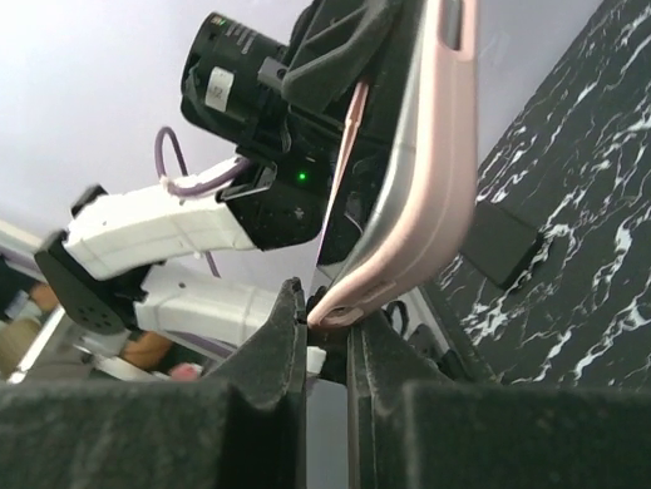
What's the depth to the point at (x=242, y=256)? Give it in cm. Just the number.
80.5
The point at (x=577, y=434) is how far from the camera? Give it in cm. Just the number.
3.2
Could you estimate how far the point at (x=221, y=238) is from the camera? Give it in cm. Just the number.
39.0
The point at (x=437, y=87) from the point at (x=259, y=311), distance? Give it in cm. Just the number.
42.8
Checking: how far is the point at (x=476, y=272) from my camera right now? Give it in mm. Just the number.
598
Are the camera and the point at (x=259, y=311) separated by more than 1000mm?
no
